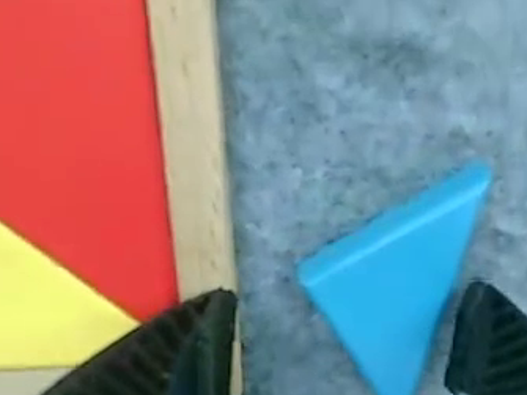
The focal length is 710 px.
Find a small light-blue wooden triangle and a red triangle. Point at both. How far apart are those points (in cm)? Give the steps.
Small light-blue wooden triangle: pixel (379, 284), depth ≈ 11.7 cm
Red triangle: pixel (2, 63), depth ≈ 10.6 cm
Gap across the image ≈ 6.8 cm
Depth gap = 11.7 - 10.6 = 1.1 cm
Straight-line distance = √(gap across the image² + depth gap²) = √(6.8² + 1.1²) = 6.9 cm
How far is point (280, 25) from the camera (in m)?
0.11
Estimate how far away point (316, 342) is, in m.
0.13
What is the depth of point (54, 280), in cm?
11.7
